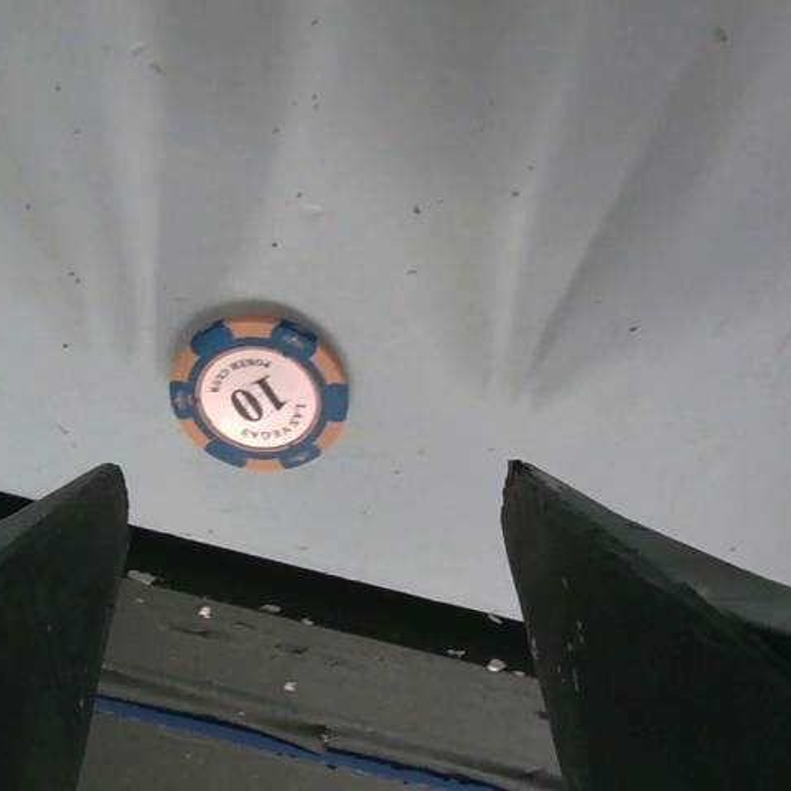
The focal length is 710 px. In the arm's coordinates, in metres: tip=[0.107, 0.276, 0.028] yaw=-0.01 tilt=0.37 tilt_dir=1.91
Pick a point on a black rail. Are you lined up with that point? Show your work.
Black rail: at (272, 659)
Going straight down, the gripper lands at: (324, 438)
Offset right in the picture ≈ -0.014 m
Offset up in the picture ≈ -0.082 m
Picture right, in the arm's axes = (cos(yaw), sin(yaw)) = (cos(-0.01), sin(-0.01)) = (1.000, -0.010)
Picture up, in the arm's axes = (-sin(yaw), cos(yaw)) = (0.010, 1.000)
Move = offset right × picture right + offset up × picture up = -0.014 × (1.000, -0.010) + (-0.082) × (0.010, 1.000) = (-0.015, -0.082) m
Goal = tip + move = (0.107, 0.276) + (-0.015, -0.082) = (0.092, 0.194) m
Length of the move = √((-0.015)² + (-0.082)²) = 0.083 m
Lined up (within 0.02 m)? 0.083 ≥ 0.02, so no
